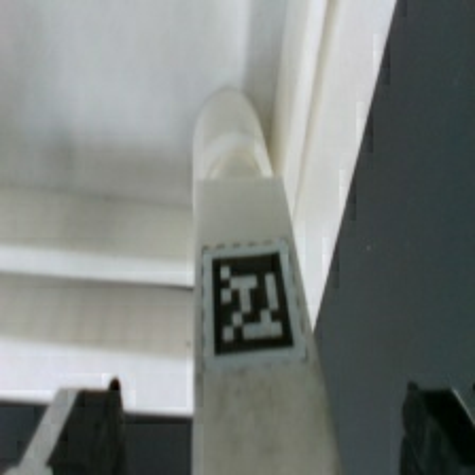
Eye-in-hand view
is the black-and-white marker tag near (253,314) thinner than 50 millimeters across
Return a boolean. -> true
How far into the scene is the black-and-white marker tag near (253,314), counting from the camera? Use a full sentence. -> Relative to the camera, the black-and-white marker tag near (253,314) sits at a depth of 9.1 centimeters.
